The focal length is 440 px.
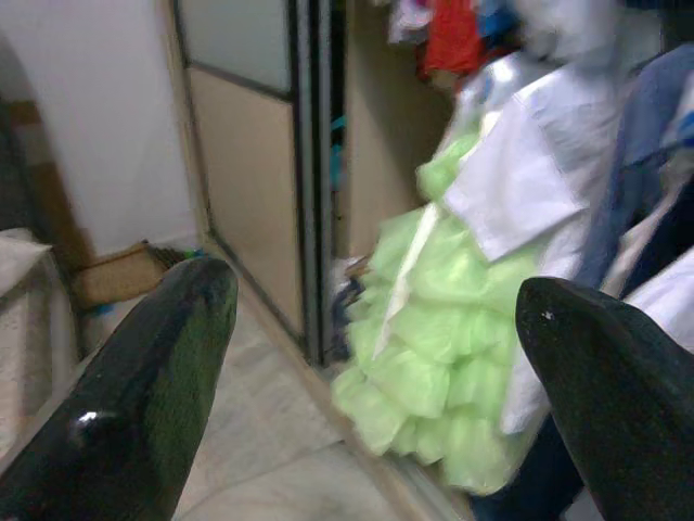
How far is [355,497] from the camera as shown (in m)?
0.891

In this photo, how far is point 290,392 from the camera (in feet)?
3.616

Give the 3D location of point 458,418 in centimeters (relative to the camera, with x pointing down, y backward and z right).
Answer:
(21.7, -62.2, 14.9)

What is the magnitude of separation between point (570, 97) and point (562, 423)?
1.753ft

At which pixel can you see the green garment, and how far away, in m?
(433, 358), 0.620 m

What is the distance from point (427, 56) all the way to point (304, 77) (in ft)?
0.935

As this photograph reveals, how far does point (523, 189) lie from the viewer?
0.537m

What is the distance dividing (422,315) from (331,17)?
0.561 meters

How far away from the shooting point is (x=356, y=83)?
0.862 metres

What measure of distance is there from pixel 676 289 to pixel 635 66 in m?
0.258

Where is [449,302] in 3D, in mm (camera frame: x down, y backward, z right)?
(52, -599, 132)

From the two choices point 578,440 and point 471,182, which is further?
point 471,182

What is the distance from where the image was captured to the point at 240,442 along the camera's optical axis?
98.1cm

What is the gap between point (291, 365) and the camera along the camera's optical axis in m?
1.150

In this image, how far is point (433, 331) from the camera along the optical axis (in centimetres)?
62.1

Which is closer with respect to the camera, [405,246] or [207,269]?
[207,269]

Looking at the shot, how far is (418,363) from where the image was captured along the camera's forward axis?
2.079ft
